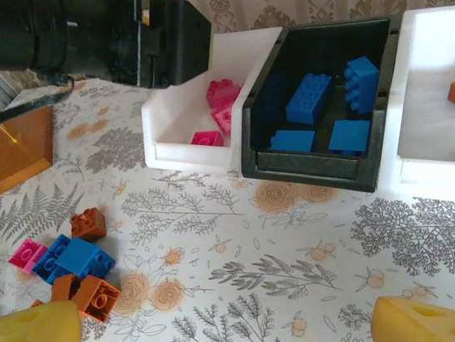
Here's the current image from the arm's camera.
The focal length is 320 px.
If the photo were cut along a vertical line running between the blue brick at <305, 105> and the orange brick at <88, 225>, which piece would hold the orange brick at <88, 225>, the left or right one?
Left.
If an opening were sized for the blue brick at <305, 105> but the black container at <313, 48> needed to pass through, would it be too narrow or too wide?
Too narrow.
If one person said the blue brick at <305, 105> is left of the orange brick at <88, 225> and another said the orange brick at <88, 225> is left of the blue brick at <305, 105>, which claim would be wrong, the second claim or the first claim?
The first claim.
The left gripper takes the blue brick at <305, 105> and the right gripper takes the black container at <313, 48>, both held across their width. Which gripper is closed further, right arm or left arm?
Left arm.
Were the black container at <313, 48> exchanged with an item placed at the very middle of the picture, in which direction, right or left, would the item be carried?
Right.
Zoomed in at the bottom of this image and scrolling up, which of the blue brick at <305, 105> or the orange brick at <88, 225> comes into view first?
The orange brick.
